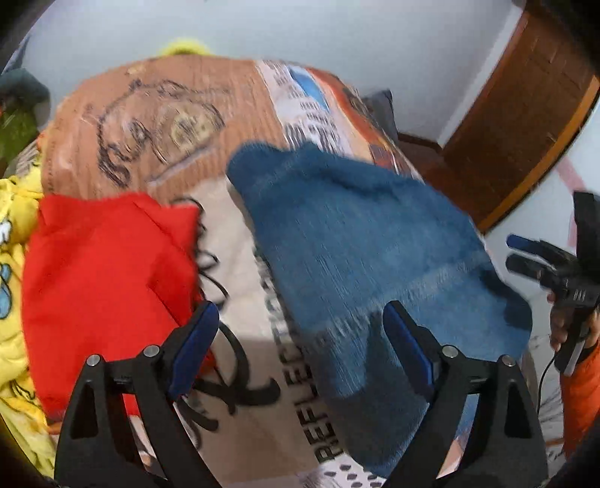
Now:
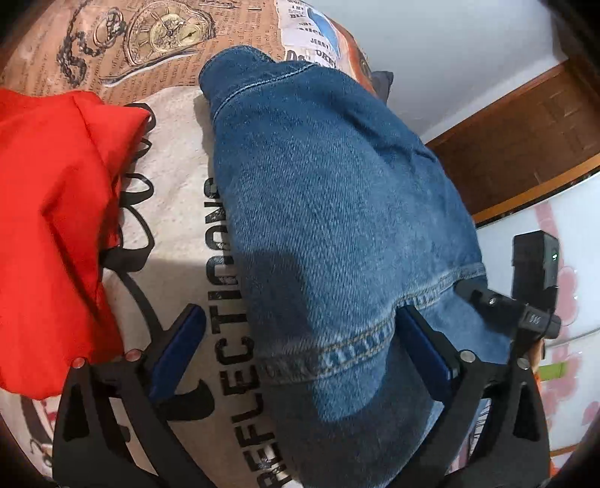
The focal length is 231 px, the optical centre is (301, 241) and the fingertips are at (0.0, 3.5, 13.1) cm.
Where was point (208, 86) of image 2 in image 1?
[237, 183]
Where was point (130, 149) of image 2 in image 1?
[193, 234]
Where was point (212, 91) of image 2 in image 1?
[241, 187]
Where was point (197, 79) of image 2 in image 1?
[224, 172]
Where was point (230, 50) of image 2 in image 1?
[244, 151]
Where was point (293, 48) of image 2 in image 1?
[288, 120]
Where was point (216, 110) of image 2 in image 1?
[249, 203]
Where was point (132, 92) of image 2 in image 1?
[176, 187]
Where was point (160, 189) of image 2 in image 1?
[223, 259]
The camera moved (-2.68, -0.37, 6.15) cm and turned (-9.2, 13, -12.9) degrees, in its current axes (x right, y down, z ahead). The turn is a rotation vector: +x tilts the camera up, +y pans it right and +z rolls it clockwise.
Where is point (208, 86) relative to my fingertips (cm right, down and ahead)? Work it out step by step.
Match in image 1: (237, 183)
Lens distortion: too large to triangulate
Depth by eye ≈ 12.5 cm
Right of the camera ≈ -6.5 cm
Down from the camera ≈ -10.9 cm
Offset = (right, down, depth) − fingertips = (-6.5, -10.9, 12.5) − (0.0, 3.5, 13.1) = (-6.5, -14.4, -0.6) cm
If I closed now, would that point be between the fingertips? no
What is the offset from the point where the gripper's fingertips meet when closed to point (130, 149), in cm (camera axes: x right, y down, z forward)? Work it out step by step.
Match in image 1: (193, 234)
Lens distortion: too large to triangulate
Depth by eye ≈ 11.8 cm
Right of the camera ≈ -11.9 cm
Down from the camera ≈ -6.4 cm
Offset = (right, down, depth) − fingertips = (-11.9, -6.4, 11.8) − (0.0, 3.5, 13.1) = (-11.9, -9.9, -1.3) cm
If I closed now, would that point be between the fingertips? no
